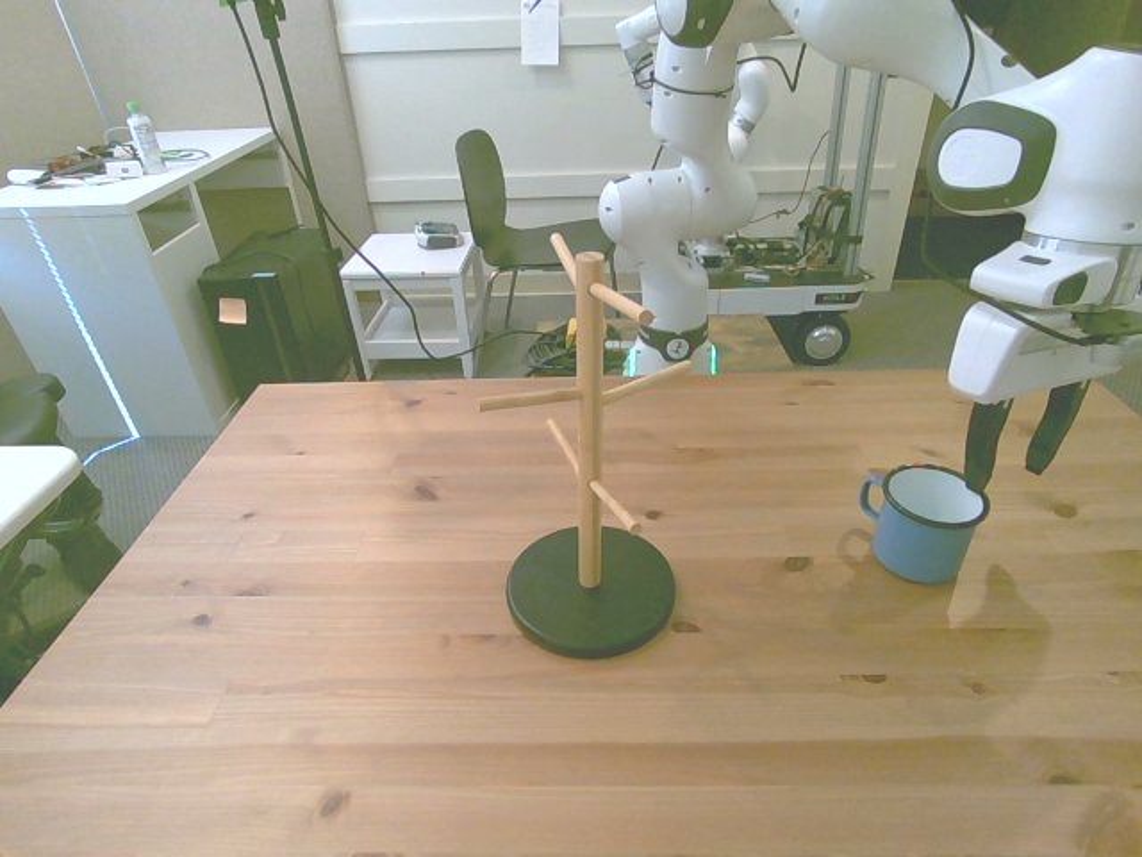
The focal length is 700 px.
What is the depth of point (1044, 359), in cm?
56.7
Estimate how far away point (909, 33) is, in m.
0.667
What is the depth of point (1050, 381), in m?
0.583
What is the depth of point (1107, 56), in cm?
49.5
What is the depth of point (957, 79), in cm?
68.2
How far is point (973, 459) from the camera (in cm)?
61.8
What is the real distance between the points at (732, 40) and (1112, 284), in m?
0.507
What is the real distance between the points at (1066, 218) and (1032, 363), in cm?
11.1
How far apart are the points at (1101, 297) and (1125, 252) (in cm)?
3.4
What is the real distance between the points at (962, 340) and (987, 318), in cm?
2.4
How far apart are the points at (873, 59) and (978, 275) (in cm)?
28.1
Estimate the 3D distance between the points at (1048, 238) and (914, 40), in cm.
26.4
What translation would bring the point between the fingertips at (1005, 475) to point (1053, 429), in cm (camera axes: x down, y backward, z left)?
-4.3, 0.6, -4.0
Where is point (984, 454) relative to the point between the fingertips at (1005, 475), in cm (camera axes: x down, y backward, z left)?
-2.1, 4.1, 4.4
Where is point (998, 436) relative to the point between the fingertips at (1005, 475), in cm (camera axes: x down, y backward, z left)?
-3.7, 5.1, 3.8
